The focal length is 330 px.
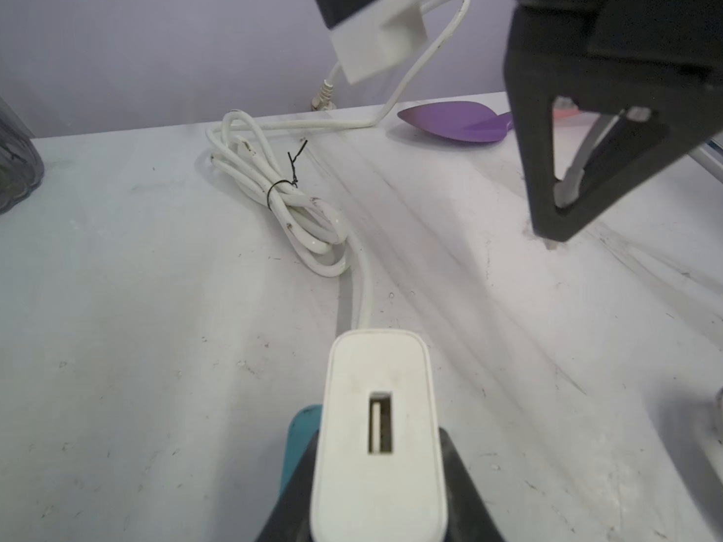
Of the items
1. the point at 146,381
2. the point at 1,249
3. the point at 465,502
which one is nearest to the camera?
the point at 465,502

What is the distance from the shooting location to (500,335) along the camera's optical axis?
7.11 inches

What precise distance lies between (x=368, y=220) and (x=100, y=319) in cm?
18.1

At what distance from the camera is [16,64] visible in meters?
0.383

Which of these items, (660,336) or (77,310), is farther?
(77,310)

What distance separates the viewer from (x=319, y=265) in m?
0.222

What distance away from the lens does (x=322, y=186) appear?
0.279m

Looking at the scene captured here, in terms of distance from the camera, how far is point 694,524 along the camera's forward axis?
12.3cm

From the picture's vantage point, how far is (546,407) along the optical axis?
0.156 metres

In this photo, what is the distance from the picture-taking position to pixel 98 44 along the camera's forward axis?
1.223 ft

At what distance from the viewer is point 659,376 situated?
156 millimetres

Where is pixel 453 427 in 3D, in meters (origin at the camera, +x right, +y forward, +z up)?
(0.044, 0.156, -0.069)

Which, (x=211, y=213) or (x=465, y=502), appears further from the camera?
(x=211, y=213)

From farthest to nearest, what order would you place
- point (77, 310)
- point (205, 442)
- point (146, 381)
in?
1. point (77, 310)
2. point (146, 381)
3. point (205, 442)

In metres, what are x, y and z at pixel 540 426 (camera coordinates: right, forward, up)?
(0.084, 0.151, -0.068)

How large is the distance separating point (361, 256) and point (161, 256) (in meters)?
0.144

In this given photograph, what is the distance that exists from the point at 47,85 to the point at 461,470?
0.556 meters

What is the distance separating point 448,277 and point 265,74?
33.6 cm

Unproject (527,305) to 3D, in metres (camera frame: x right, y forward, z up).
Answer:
(0.098, 0.190, -0.019)

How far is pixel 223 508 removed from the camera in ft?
0.489

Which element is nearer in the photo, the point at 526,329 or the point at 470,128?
the point at 526,329

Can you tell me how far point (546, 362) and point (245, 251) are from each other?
7.94 inches

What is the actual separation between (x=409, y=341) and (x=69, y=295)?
9.75 inches
